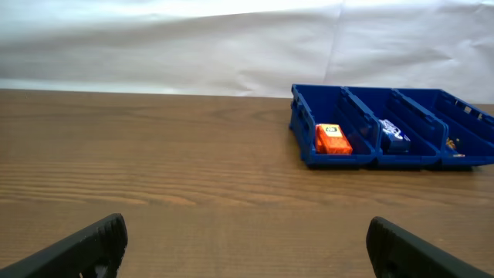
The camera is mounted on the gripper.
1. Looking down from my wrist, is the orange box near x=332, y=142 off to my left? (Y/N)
N
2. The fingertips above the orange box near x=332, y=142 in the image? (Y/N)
N
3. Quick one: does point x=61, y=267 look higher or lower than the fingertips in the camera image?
lower
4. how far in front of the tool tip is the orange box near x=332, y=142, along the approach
27.0 cm
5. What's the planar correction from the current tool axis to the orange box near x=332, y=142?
right by 11.8 cm and down by 9.7 cm
